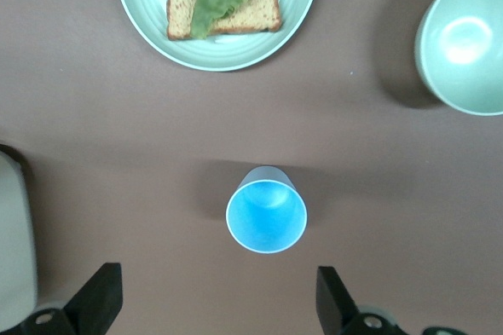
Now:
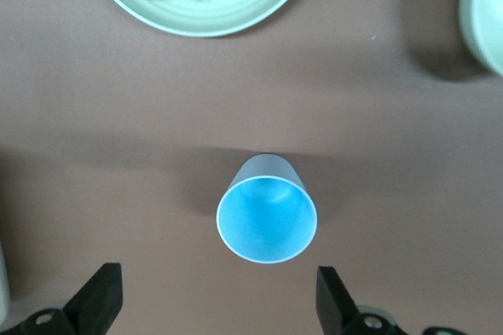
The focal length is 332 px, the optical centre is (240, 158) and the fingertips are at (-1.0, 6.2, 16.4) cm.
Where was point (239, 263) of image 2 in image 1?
[241, 263]
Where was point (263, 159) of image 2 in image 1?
[263, 170]
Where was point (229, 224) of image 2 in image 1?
[236, 221]
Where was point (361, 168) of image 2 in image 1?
[345, 177]
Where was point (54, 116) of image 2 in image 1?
[89, 133]
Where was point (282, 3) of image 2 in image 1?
[280, 46]
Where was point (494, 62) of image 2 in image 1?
[441, 95]
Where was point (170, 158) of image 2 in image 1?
[185, 169]
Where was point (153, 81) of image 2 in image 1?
[174, 105]
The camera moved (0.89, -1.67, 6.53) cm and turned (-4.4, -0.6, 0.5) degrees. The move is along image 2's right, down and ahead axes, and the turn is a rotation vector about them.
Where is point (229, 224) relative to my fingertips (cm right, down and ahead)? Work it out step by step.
Match in image 1: (236, 221)
Lens distortion: small
Corrected for the turn = (236, 221) rotated by (4.4, 0.6, -0.5) degrees = (240, 195)
Disparity in y = 195 − 224 = -29 px
Pixels from centre = 195 − 158 = 37 px
Depth = (focal length × move down − pixels from centre × move ahead) / disparity = (332 × (-1.67) − 37 × 6.53) / (-29) = (-554.44 − 241.61) / (-29) = -796.05 / (-29) = 27.4 cm
Right of the camera = (x − centre x) × depth / focal length = (229 − 240) × 27.4 / 332 = -0.9 cm
Down from the camera = (y − centre y) × depth / focal length = (224 − 158) × 27.4 / 332 = 5.4 cm
From the fingertips = (right, down, depth) − fingertips = (-0.9, 5.4, 27.4) − (-1.0, 6.2, 16.4) = (0.1, -0.8, 11.0) cm
Is that point where the fingertips would close? no
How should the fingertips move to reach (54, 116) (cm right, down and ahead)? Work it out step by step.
Match in image 1: (89, 133)
Lens distortion: small
Corrected for the turn = (89, 133) rotated by (4.4, 0.6, -0.5) degrees = (92, 109)
Disparity in x = 92 − 54 = 38 px
Pixels from centre = 92 − 240 = -148 px
Depth = (focal length × move right − pixels from centre × move ahead) / disparity = (332 × 0.89 − (-148) × 6.53) / 38 = (295.48 − (-966.44)) / 38 = 1261.92 / 38 = 33.2 cm
Right of the camera ≈ -18.9 cm
Down from the camera ≈ -4.3 cm
From the fingertips = (right, down, depth) − fingertips = (-18.9, -4.3, 33.2) − (-1.0, 6.2, 16.4) = (-17.9, -10.5, 16.8) cm
Is that point where the fingertips would close? no
